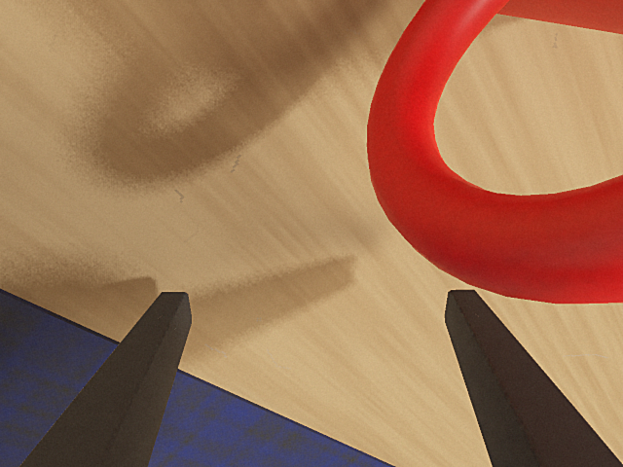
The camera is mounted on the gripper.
**For this image, determine the depth of pixel (x=517, y=100). Reply in plain English.**
The picture puts pixel (x=517, y=100) at a depth of 11.0 cm.

**Checking: how far is pixel (x=438, y=426) from my camera right now? Reply in plain English.**
Along the camera's viewing axis, pixel (x=438, y=426) is 16.6 cm out.

**pixel (x=304, y=452) or pixel (x=317, y=0) nearer to camera
Reply in plain English.**
Of pixel (x=304, y=452) and pixel (x=317, y=0), the shallower in depth is pixel (x=317, y=0).

**Compute the depth of pixel (x=486, y=89) in camera coordinates. Reply in plain English.**
The distance between the lens and pixel (x=486, y=89) is 10.6 cm.

**Would you say pixel (x=252, y=96) sits under 7 cm away from the camera? True or false?**
false

**What is the Euclidean distance between pixel (x=304, y=452) and pixel (x=317, y=0)? Reply in plain English.**
The Euclidean distance from pixel (x=304, y=452) to pixel (x=317, y=0) measures 13.0 cm.

